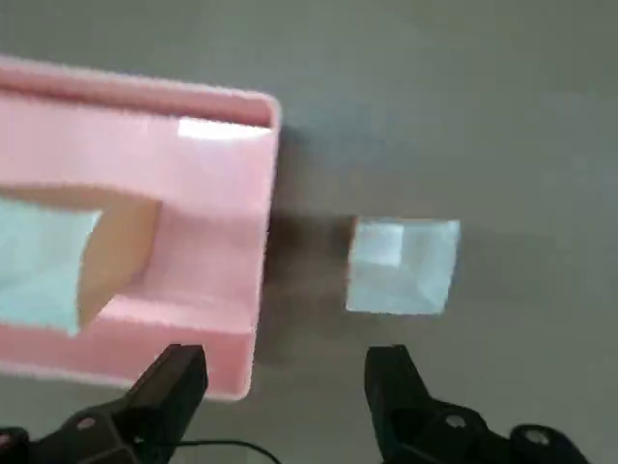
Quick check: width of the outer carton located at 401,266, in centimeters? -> 7.8 centimeters
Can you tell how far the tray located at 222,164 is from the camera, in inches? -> 14.5 inches
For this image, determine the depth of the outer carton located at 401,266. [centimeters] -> 27.0 centimeters
